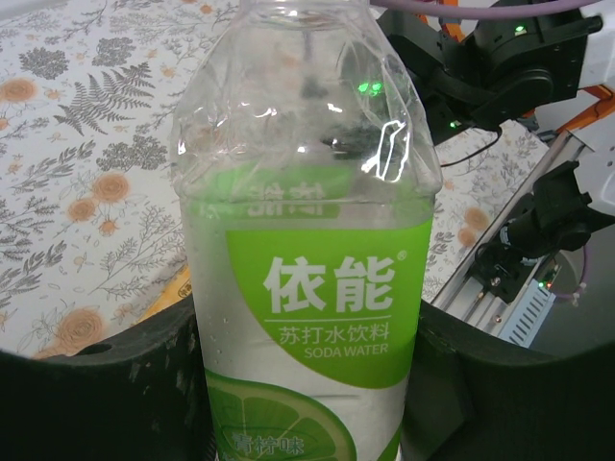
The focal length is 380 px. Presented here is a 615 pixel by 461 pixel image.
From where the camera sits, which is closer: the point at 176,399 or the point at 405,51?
the point at 176,399

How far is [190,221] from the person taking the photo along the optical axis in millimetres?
76

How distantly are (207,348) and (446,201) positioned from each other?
0.540m

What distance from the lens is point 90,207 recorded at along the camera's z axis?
44.2cm

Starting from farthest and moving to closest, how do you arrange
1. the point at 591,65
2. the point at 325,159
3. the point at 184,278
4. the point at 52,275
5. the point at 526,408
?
the point at 52,275 > the point at 184,278 > the point at 591,65 > the point at 325,159 > the point at 526,408

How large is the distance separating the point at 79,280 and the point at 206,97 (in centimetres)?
40.4

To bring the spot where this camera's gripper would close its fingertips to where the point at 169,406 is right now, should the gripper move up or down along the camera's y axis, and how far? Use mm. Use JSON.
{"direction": "down", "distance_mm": 18}

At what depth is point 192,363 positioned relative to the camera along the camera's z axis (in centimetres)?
9.1

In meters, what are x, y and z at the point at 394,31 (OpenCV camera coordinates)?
(0.065, -0.144, 0.270)

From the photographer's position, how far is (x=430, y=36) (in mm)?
290

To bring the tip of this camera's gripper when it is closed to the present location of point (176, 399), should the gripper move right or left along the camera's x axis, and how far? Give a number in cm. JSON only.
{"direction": "left", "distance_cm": 2.9}

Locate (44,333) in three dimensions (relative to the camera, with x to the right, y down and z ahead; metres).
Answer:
(-0.261, 0.103, 0.375)

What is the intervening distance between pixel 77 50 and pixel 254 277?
62.8 centimetres

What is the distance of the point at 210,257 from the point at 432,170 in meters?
0.049

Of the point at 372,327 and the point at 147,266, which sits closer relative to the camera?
the point at 372,327

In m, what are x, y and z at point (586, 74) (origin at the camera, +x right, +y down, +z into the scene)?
(0.201, -0.112, 0.265)

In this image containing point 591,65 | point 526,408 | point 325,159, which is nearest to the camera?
point 526,408

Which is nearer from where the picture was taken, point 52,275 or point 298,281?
point 298,281

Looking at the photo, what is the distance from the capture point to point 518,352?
70 millimetres

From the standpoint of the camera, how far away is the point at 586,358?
0.125 feet

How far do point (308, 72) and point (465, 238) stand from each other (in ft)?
1.720

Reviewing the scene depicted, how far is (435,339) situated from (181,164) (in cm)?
6.5

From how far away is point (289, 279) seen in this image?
7.3cm

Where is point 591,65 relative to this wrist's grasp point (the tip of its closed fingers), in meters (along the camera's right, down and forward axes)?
(0.199, -0.134, 0.111)

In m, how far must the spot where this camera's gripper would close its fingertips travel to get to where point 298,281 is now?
0.077

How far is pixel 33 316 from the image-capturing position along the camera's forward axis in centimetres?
37.9

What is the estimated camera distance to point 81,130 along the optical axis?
484 millimetres
